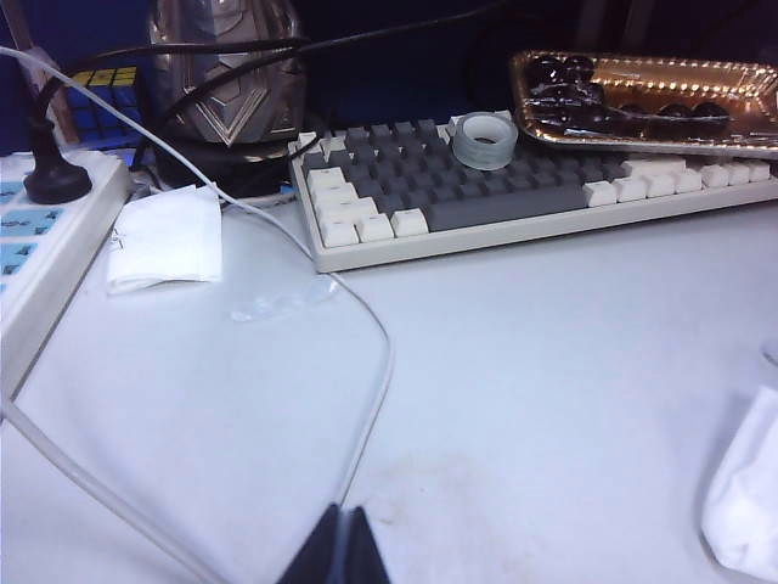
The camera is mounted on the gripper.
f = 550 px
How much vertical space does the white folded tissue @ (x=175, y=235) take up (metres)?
Approx. 0.015 meters.
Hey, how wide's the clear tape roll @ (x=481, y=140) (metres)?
Approx. 0.042 meters.
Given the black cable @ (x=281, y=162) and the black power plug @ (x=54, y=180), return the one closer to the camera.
The black power plug.
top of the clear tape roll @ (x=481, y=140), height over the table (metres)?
Approx. 0.065 meters.
